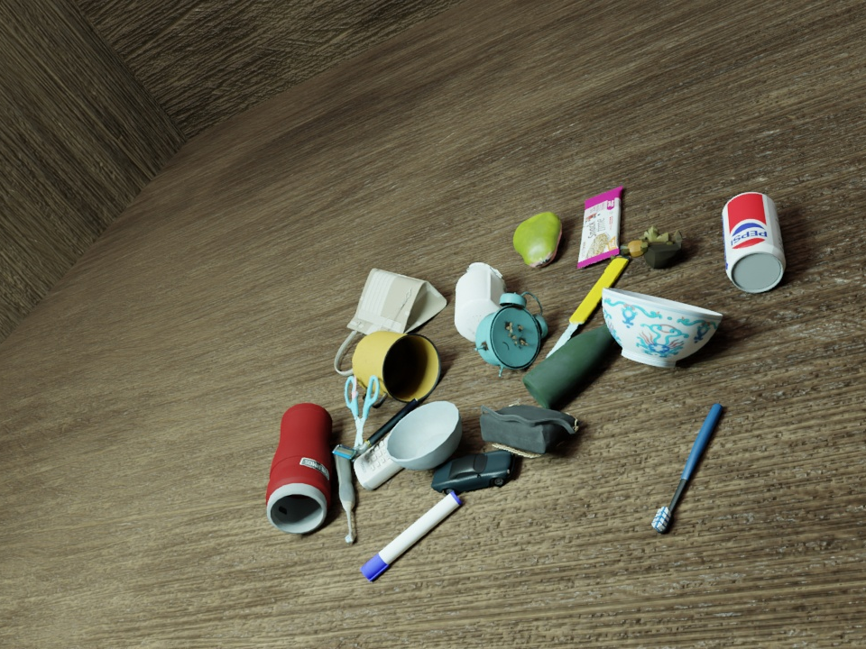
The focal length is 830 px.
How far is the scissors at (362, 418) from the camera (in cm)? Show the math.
Edge pixels: (355, 376), (355, 451)
Physical size parallel to the image plane ≈ 10.7 cm
Size in the image = 451 - 376 = 75 px
Distance = focal length * physical size / size in the image = 830 * 10.7 / 75 = 118.4 cm
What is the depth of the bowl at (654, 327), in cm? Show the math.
Edge pixels: (601, 302), (717, 328)
Physical size parallel to the image plane ≈ 14.3 cm
Size in the image = sqrt((717 - 601)^2 + (328 - 302)^2) = 119 px
Distance = focal length * physical size / size in the image = 830 * 14.3 / 119 = 99.7 cm
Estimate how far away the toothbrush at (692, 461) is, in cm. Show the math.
Edge pixels: (718, 403), (657, 532)
Physical size parallel to the image plane ≈ 15.0 cm
Size in the image = sqrt((718 - 657)^2 + (532 - 403)^2) = 143 px
Distance = focal length * physical size / size in the image = 830 * 15.0 / 143 = 87.1 cm
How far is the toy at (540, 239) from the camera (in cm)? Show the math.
Edge pixels: (539, 213), (538, 267)
Physical size parallel to the image plane ≈ 8.7 cm
Size in the image = sqrt((539 - 538)^2 + (267 - 213)^2) = 54 px
Distance = focal length * physical size / size in the image = 830 * 8.7 / 54 = 133.7 cm
